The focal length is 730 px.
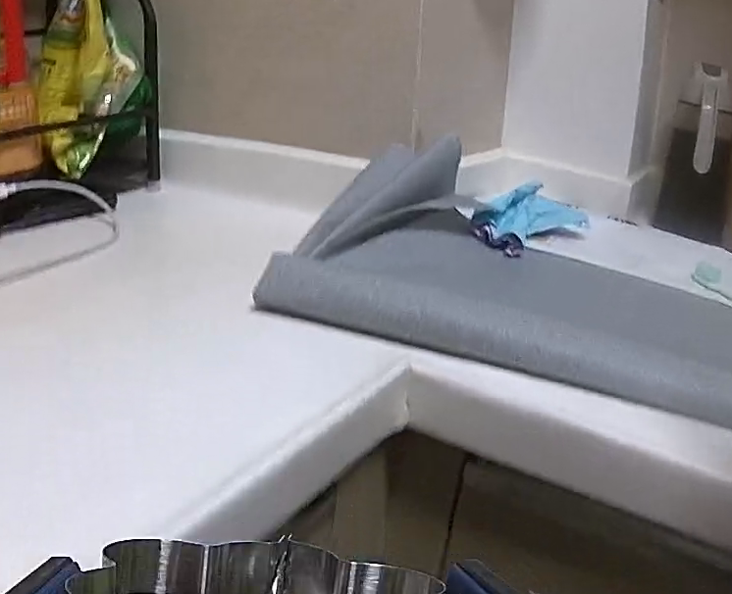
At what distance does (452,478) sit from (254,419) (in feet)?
0.49

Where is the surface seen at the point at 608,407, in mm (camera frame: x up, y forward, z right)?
(-56, 376, 131)

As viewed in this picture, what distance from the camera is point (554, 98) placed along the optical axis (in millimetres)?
761

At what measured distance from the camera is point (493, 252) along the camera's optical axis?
0.60m

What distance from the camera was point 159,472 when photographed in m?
0.29

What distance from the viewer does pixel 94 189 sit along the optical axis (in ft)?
2.19

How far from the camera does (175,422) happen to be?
32.7 centimetres

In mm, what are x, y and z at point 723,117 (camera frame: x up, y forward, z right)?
(205, 723, 394)

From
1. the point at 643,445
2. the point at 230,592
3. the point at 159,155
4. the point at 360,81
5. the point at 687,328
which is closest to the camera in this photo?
the point at 230,592

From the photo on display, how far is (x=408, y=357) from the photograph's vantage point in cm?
41.0

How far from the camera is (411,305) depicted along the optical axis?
420mm

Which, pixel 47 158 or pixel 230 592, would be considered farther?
pixel 47 158

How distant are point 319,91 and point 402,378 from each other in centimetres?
34.7

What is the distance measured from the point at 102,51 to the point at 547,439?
52.6 cm

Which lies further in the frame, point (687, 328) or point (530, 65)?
point (530, 65)

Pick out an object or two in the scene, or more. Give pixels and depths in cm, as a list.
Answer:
- crumpled blue glove [531,217]: 65.1 cm
- grey mat [538,318]: 41.4 cm
- dark bottle [698,151]: 71.8 cm

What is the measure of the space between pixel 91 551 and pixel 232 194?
0.52 m

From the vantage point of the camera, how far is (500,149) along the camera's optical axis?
0.80 meters
